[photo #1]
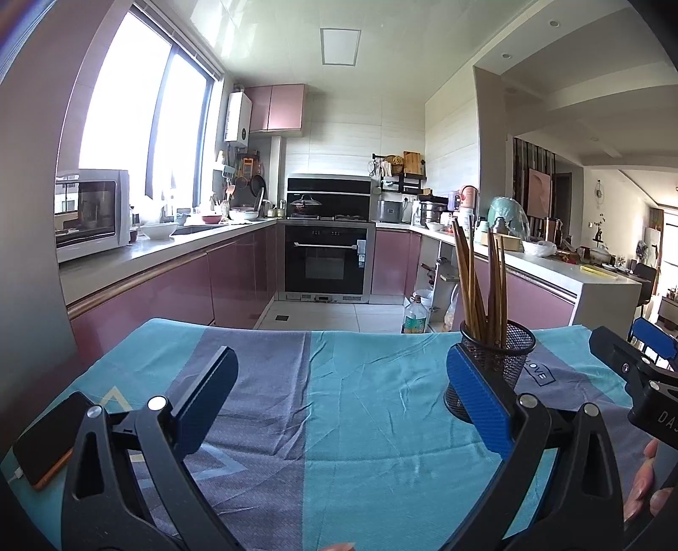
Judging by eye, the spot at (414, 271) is 2.31 m from the camera.
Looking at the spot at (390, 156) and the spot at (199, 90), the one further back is the spot at (390, 156).
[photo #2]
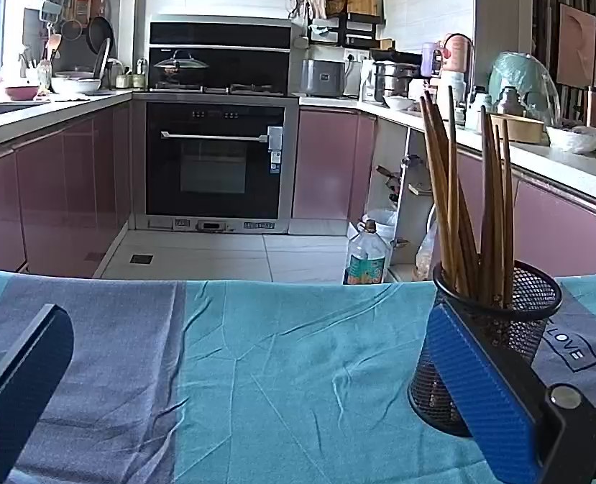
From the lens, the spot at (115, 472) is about 0.20 m away.
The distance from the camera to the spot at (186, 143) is 2.28 m.
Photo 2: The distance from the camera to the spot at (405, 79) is 2.01 m.
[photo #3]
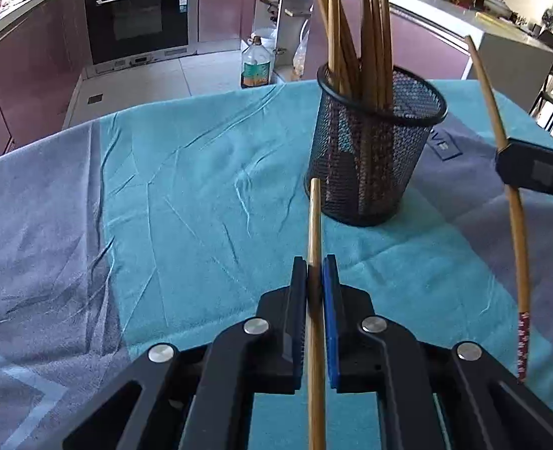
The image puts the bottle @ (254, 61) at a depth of 1.55 m.
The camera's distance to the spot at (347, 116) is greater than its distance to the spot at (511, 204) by 0.05 m.
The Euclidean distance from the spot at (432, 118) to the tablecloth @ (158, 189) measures 0.20 m.
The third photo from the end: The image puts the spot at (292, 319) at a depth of 2.10 m.
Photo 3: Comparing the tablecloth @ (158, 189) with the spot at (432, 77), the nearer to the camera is the tablecloth @ (158, 189).
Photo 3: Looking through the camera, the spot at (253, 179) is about 0.24 m away.
